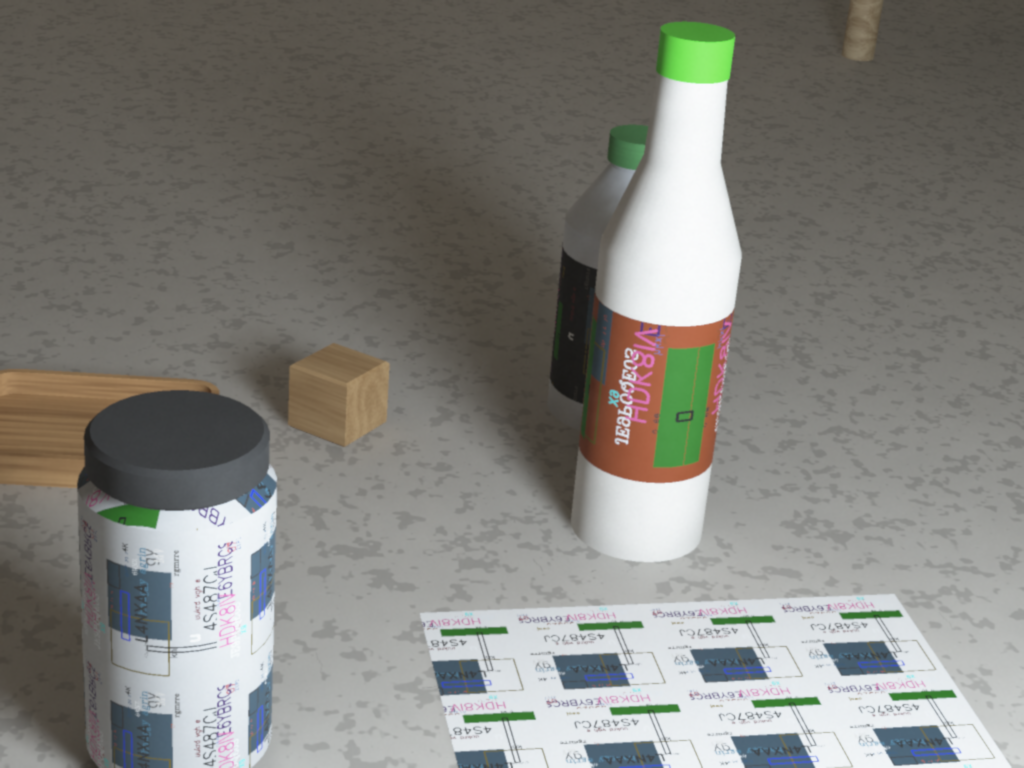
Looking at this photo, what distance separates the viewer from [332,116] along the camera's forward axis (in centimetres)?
132.4

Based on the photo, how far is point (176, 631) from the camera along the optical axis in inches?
23.50

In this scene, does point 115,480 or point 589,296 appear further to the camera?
point 589,296

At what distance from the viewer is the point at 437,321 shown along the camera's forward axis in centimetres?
101.2

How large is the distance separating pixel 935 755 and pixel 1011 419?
312 millimetres

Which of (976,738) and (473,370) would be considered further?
(473,370)

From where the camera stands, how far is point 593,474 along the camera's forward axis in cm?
79.2

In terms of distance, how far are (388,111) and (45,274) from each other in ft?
1.271

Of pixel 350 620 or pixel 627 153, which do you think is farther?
pixel 627 153

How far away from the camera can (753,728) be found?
69.4 centimetres

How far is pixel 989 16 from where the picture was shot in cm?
175.5

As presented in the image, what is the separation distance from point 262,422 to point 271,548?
43 millimetres

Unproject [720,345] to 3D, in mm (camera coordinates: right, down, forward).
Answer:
(88, -16, 764)

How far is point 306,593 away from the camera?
29.71 inches

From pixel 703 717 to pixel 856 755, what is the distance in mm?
59

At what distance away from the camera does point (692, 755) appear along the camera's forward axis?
0.676 metres

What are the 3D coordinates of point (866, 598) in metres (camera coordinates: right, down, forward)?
(0.154, 0.093, 0.784)
